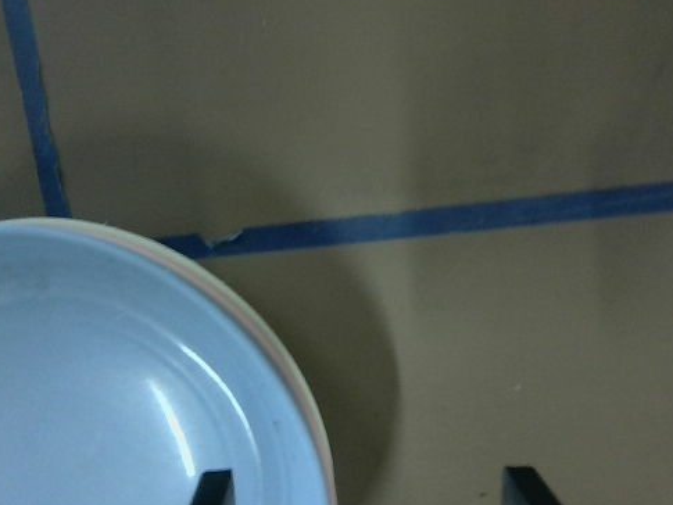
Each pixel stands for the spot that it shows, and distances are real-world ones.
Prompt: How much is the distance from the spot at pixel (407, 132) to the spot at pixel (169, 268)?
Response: Looks like 9.3 centimeters.

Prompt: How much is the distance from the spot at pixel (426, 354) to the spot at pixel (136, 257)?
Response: Looks like 11.1 centimeters.

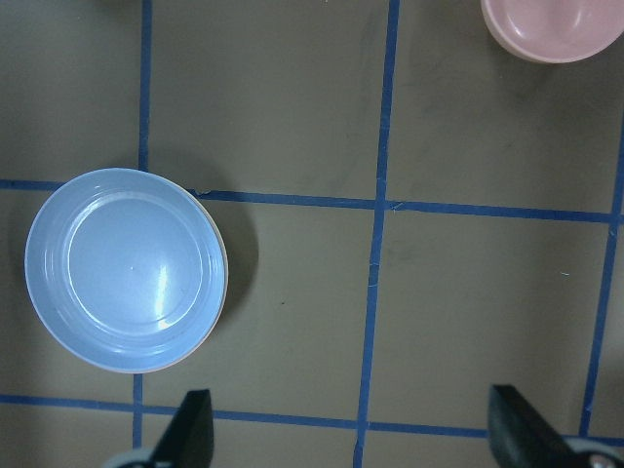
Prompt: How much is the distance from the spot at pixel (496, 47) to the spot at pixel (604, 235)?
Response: Looks like 21.7 centimeters.

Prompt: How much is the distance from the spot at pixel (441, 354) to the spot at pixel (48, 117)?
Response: Looks like 48.0 centimeters.

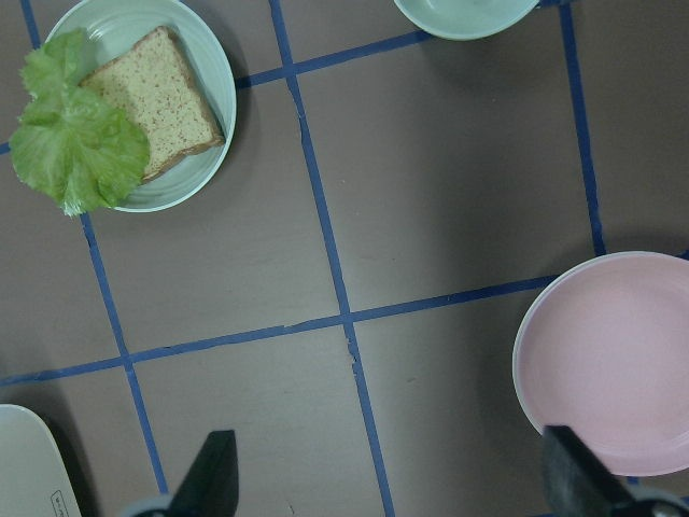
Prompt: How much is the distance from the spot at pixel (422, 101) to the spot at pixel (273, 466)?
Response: Looks like 39.7 centimeters.

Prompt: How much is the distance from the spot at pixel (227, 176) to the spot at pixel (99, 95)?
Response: Looks like 13.7 centimeters.

